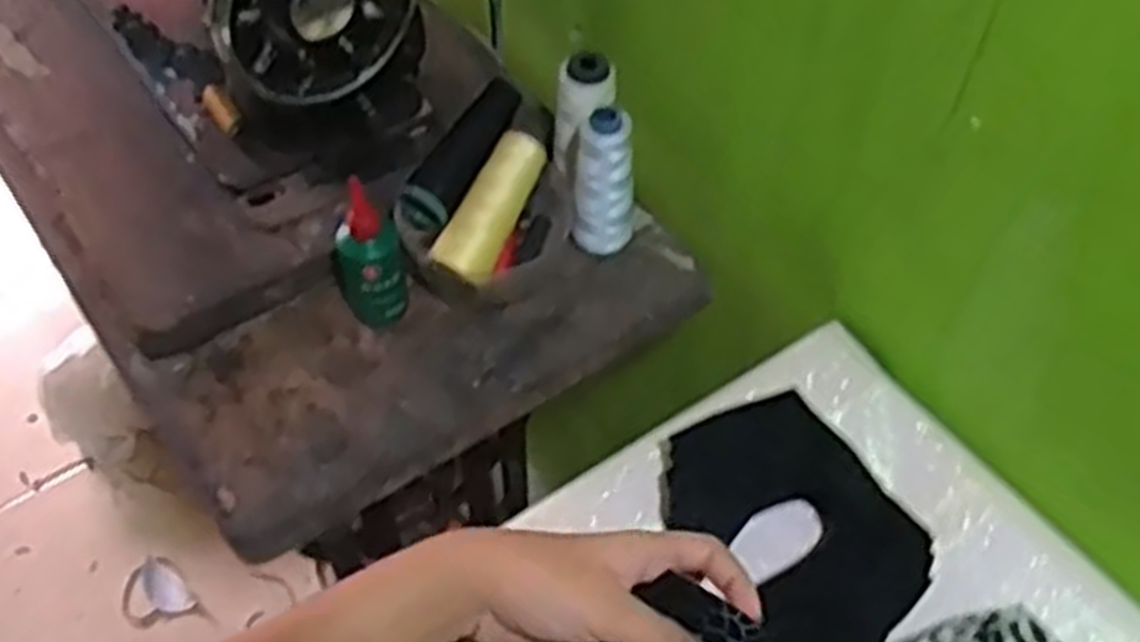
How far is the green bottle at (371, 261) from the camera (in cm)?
72.9
